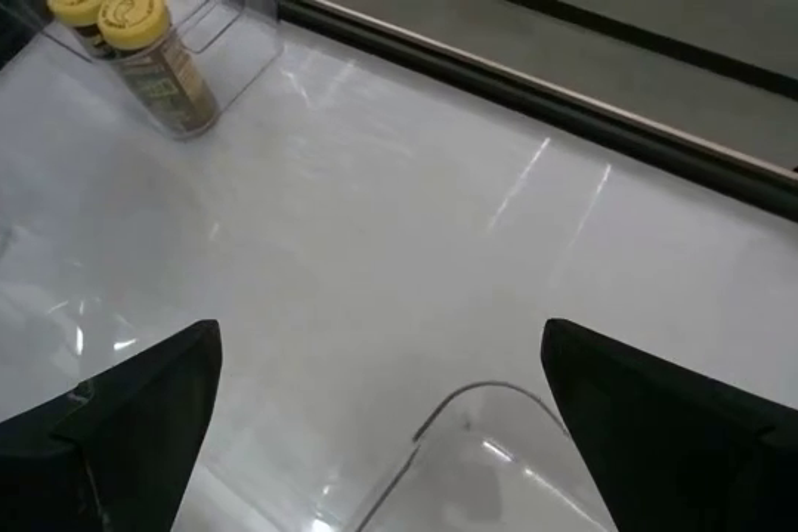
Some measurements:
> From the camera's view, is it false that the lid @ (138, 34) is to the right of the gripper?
yes
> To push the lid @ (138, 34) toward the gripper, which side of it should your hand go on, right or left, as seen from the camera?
left
